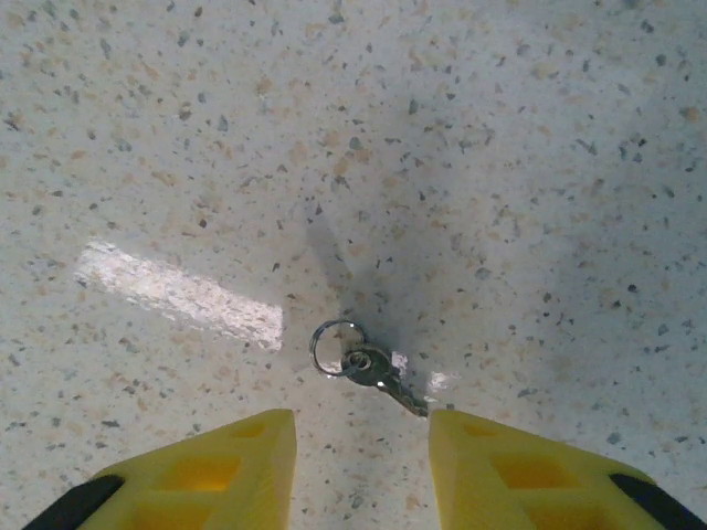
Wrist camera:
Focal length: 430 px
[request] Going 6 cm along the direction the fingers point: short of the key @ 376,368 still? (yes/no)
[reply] No
